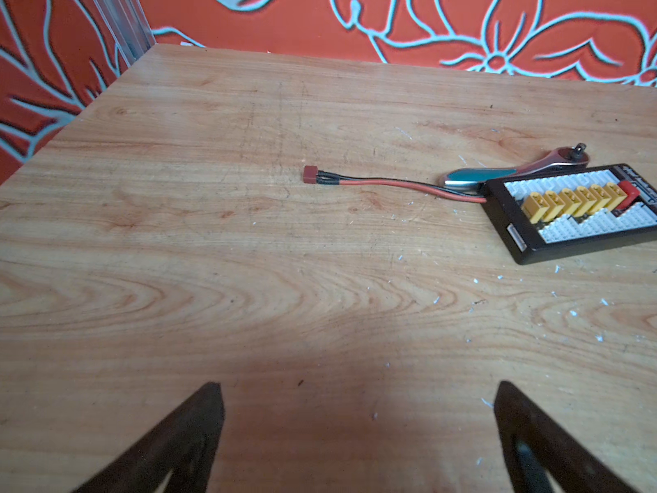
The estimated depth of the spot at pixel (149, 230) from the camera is 214 millimeters.
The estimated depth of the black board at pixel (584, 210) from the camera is 188 millimeters.
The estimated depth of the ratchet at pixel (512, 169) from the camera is 233 millimeters.
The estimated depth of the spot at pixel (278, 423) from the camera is 143 millimeters.
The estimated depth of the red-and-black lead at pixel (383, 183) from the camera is 235 millimeters.
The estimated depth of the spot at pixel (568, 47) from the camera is 327 millimeters.
